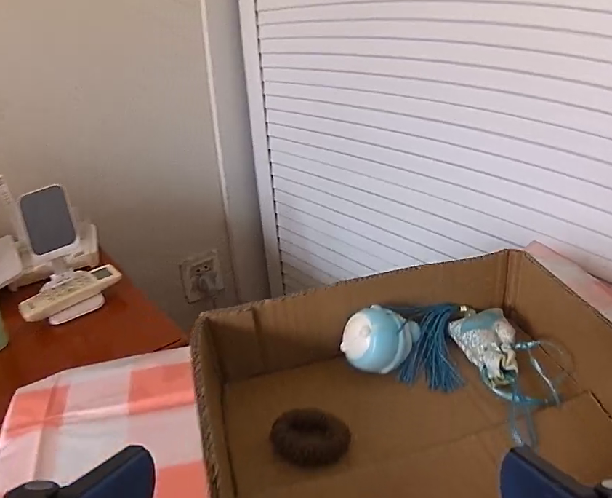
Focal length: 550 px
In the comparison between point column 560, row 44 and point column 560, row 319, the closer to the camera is point column 560, row 319.
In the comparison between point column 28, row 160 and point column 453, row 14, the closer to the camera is point column 453, row 14.
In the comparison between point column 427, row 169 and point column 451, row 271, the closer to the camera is point column 451, row 271.
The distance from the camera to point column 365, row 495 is 10.7 inches.
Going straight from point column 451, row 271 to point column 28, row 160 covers 26.4 inches.
